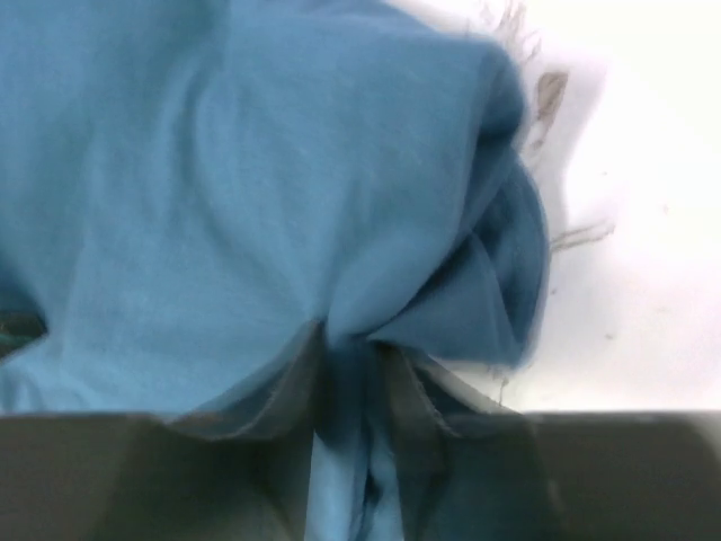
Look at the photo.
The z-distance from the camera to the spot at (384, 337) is 12 cm.
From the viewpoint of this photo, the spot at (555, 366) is 13 cm away.
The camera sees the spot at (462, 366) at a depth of 14 cm.
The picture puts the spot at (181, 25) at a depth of 15 cm.
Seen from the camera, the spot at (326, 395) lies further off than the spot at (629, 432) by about 10 cm.
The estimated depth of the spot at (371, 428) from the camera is 13 cm.
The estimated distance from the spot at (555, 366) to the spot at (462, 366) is 3 cm.
